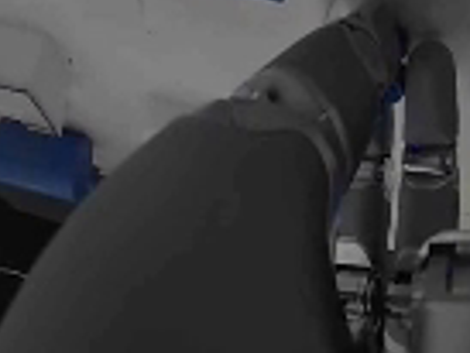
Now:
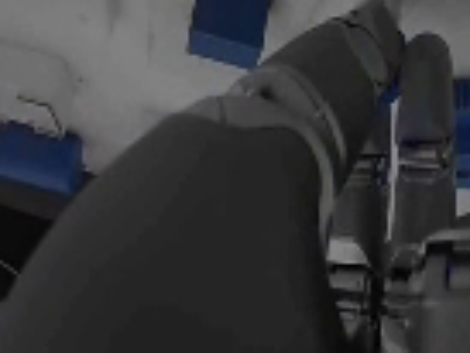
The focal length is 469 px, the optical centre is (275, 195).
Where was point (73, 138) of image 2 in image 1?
[77, 136]
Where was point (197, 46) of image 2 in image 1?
out of view
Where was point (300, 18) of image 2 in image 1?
out of view
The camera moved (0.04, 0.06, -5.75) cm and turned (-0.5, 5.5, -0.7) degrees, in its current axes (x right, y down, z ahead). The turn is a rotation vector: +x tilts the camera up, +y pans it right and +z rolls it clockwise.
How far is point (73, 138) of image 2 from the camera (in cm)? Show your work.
Same point in image 1: (77, 136)
Lens distortion: too large to triangulate
Depth ≈ 30.5 cm
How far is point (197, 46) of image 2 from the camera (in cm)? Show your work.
Same point in image 1: out of view, so can't triangulate
Depth ≈ 13.5 cm
